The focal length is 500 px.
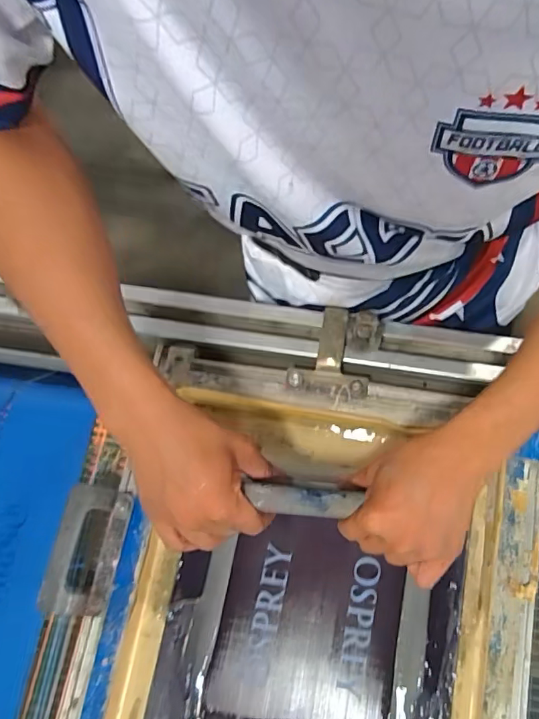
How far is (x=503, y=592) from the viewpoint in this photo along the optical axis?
37.5cm

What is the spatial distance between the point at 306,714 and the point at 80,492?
0.28 metres

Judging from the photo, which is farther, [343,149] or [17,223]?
[17,223]

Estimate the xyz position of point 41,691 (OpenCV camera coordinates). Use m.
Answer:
(-0.203, 0.303, 0.440)

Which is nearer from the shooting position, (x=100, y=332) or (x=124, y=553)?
(x=100, y=332)

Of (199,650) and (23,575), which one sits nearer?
(199,650)

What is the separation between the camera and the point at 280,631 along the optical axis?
1.377ft

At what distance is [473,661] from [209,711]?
0.24 metres

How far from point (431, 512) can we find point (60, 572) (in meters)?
0.32

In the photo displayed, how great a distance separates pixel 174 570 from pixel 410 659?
0.765 feet

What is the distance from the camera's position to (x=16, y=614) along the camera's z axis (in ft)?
1.57

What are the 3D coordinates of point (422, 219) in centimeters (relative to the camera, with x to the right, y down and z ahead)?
(10.0, -8.3, 33.4)

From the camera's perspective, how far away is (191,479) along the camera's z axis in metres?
0.35

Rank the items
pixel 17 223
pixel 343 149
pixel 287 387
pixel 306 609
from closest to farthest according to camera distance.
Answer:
pixel 343 149, pixel 17 223, pixel 306 609, pixel 287 387

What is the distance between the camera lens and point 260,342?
547mm

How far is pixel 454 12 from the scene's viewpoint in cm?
20.0

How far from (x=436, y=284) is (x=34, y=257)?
313 millimetres

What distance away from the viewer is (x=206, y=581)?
0.45m

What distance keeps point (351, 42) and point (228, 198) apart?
0.16 meters

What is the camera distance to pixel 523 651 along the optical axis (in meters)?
0.35

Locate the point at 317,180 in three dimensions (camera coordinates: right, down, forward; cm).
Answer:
(3.3, -9.7, 32.4)

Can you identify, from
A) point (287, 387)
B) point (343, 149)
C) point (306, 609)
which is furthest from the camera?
point (287, 387)

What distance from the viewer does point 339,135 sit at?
0.28 m
